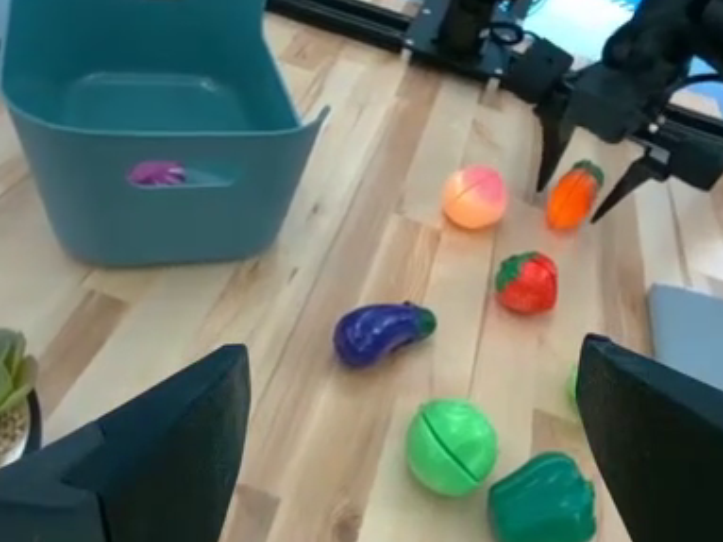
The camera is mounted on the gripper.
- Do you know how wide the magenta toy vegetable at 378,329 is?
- 3 cm
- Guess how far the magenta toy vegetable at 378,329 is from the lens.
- 38 cm
